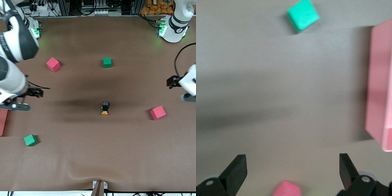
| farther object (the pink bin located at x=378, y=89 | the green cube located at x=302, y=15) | the pink bin |
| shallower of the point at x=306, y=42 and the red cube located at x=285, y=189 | the point at x=306, y=42 |
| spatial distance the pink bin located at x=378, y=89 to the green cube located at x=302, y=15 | 25 cm |
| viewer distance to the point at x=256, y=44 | 38 cm |
